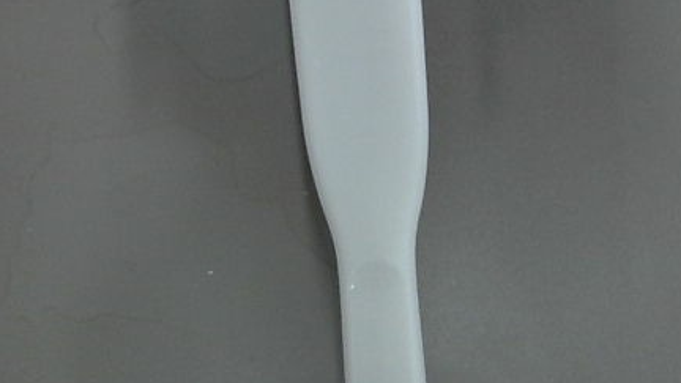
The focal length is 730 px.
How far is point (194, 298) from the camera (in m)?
0.28
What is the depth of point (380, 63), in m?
0.23
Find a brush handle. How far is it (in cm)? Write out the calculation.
Pixel: (358, 63)
Endpoints: (301, 106), (426, 97)
Apparent size = √((426 − 301)² + (106 − 97)²) = 125 px
Actual size ≈ 4.0 cm
Depth = focal length × actual size / apparent size = 730 × 4.0 / 125 = 23.4 cm
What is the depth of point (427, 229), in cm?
27.5
